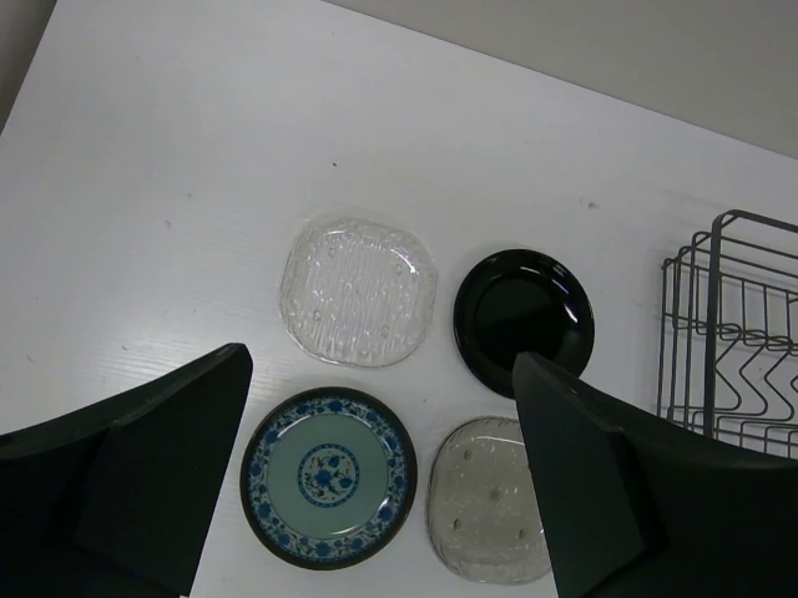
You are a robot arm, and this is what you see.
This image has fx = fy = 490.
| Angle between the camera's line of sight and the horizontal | 73° |
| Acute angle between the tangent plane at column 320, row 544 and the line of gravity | 69° |
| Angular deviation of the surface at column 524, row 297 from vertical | 89° |
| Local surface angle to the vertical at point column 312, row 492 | 89° |
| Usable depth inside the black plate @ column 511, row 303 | 1.2 cm |
